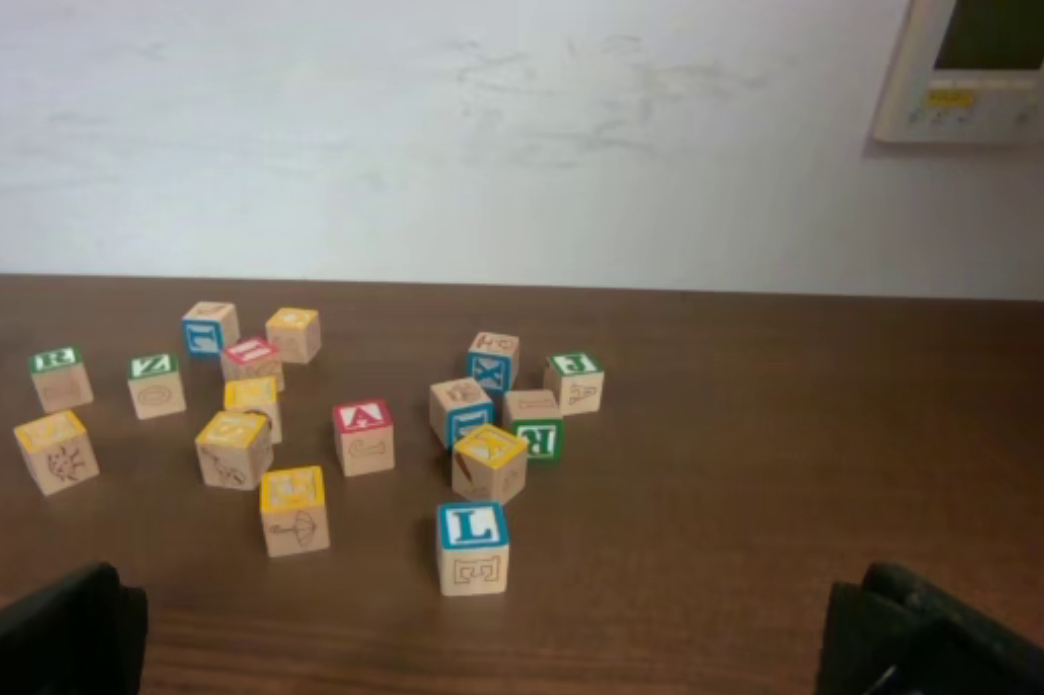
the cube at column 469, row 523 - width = 31mm
